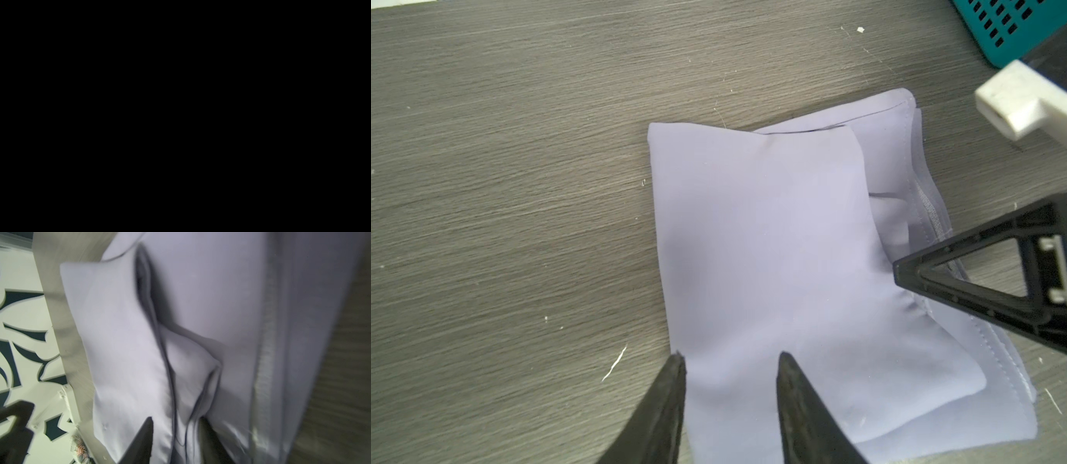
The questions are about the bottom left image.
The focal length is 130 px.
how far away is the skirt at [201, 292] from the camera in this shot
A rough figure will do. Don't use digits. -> Sixty-seven millimetres.
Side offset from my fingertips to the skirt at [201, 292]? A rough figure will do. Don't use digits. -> Eleven millimetres to the right.
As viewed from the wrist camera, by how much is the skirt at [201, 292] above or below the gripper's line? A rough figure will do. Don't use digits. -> Eighty-two millimetres up.
